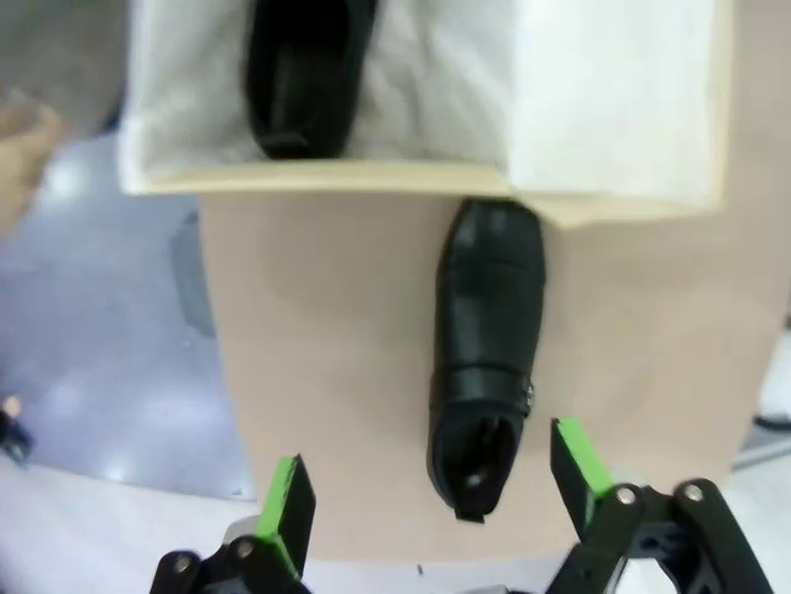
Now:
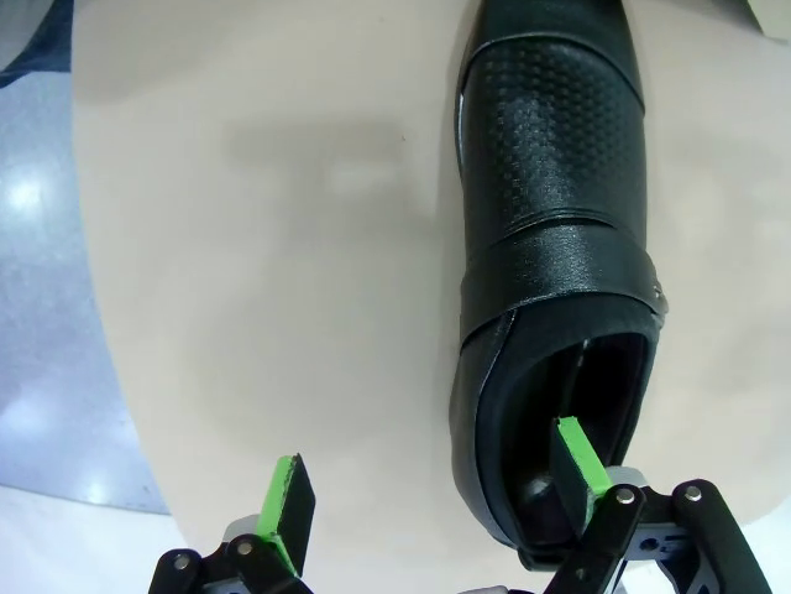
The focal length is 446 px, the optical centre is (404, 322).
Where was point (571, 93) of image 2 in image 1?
[494, 292]
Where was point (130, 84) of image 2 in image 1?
[251, 243]
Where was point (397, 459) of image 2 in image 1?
[398, 460]
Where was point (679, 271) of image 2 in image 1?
[578, 364]
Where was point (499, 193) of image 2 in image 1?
[450, 345]
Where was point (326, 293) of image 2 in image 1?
[364, 369]
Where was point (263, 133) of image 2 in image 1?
[334, 284]
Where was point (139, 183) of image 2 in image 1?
[258, 301]
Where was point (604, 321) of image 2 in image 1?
[486, 413]
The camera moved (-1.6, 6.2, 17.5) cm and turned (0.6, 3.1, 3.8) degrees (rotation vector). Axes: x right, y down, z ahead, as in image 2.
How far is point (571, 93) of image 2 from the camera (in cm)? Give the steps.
In image 1: (494, 292)
Lens distortion: too large to triangulate
Estimated depth ~ 14.1 cm
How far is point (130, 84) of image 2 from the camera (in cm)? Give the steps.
In image 1: (251, 243)
Lens distortion: too large to triangulate
Estimated depth ~ 16.4 cm
